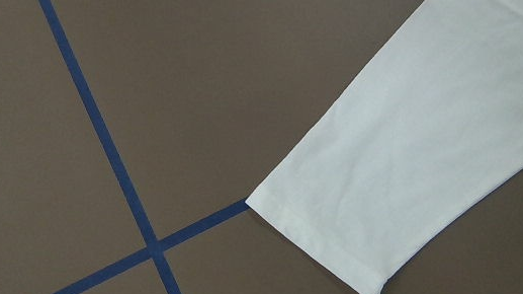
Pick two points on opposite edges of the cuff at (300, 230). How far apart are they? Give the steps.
True span ≈ 12.9 cm
Edge pixels: (252, 193), (379, 290)
Span in pixels = √((379 − 252)² + (290 − 193)²) = 160 px
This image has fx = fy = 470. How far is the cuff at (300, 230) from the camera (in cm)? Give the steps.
Distance = focal length × true span / span in pixels = 470 × 12.9 / 160 = 37.9 cm
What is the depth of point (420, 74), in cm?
42.4
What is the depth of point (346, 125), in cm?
41.4
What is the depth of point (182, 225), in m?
0.395
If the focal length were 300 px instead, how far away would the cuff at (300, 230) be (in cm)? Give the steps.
Distance = focal length × true span / span in pixels = 300 × 12.9 / 160 = 24.2 cm
